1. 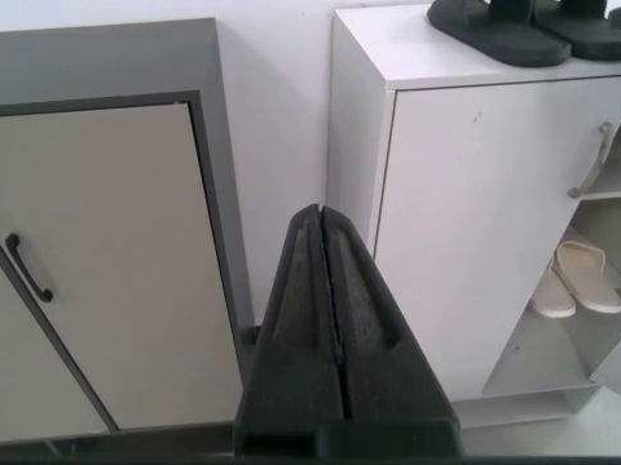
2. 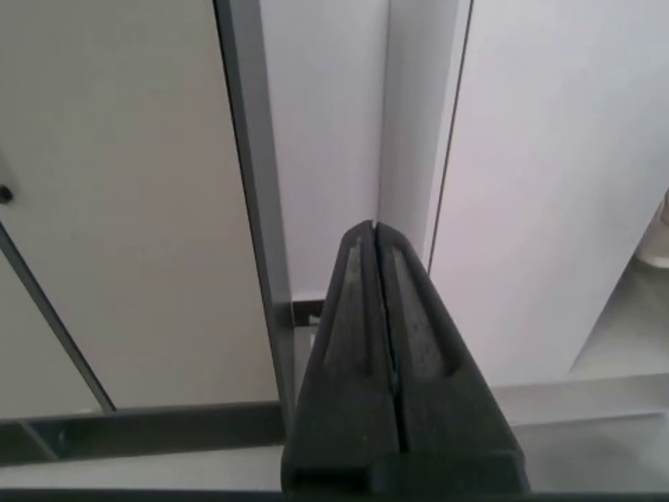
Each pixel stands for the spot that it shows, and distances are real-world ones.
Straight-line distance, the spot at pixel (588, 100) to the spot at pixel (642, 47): 51 mm.
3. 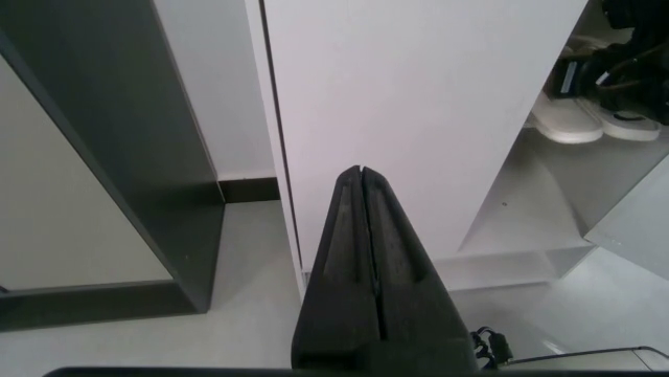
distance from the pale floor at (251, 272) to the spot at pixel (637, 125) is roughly 593 mm
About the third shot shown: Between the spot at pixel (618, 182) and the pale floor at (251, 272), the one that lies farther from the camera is the pale floor at (251, 272).
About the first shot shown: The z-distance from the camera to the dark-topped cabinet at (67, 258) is 450 mm.
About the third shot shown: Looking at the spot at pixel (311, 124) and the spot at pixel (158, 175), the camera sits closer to the spot at pixel (311, 124).
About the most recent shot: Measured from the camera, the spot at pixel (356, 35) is 250 mm away.
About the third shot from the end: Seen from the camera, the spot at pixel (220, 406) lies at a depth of 683 mm.
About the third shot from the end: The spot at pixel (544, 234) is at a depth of 510 mm.
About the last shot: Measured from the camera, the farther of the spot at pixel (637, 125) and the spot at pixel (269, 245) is the spot at pixel (269, 245).
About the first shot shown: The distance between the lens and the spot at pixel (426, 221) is 474 mm.
